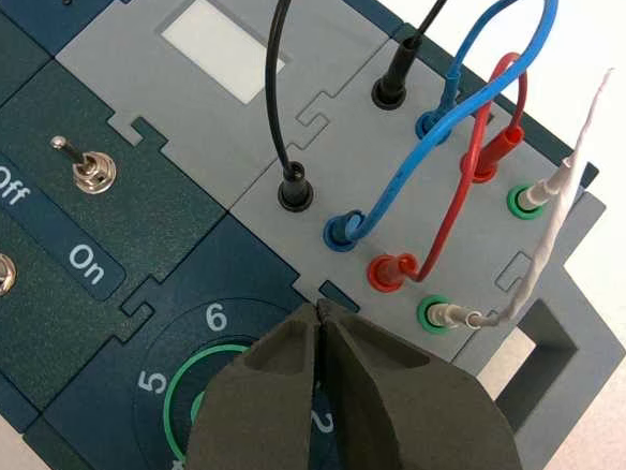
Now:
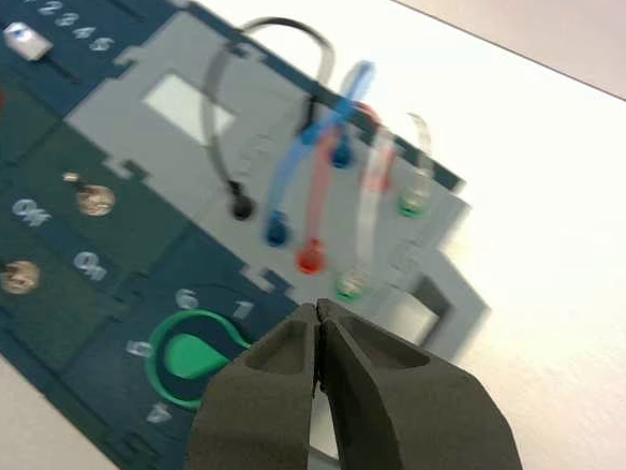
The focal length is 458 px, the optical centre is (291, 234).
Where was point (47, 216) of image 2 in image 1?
[28, 191]
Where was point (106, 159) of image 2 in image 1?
[109, 115]
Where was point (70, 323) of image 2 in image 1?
[59, 342]
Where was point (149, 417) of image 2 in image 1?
out of view
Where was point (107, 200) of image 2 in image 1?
[110, 173]
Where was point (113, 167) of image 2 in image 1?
[118, 128]
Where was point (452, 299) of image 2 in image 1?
[576, 337]
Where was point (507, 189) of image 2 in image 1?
[612, 173]
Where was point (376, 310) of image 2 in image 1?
[466, 345]
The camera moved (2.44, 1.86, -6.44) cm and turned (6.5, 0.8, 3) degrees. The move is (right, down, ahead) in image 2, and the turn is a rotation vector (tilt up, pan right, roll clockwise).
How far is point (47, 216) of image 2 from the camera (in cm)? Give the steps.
In image 1: (28, 191)
Lens distortion: small
With the camera's turn undone = (28, 191) rotated by (-6.5, -0.8, -3) degrees = (20, 257)
Parallax in y = 257 - 216 = 41 px
Pixels from centre = 257 - 234 = 23 px
Depth = (focal length × move down - pixels from centre × move ahead) / parallax = (458 × 1.86 - 23 × (-6.44)) / 41 = (851.88 - (-148.12)) / 41 = 1000 / 41 = 24.4 cm
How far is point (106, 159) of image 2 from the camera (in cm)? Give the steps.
In image 1: (109, 115)
Lens distortion: small
With the camera's turn undone = (109, 115) rotated by (-6.5, -0.8, -3) degrees = (101, 178)
Parallax in y = 178 - 159 = 19 px
Pixels from centre = 178 - 234 = -56 px
Depth = (focal length × move down - pixels from centre × move ahead) / parallax = (458 × 1.86 - (-56) × (-6.44)) / 19 = (851.88 - 360.64) / 19 = 491.24 / 19 = 25.9 cm
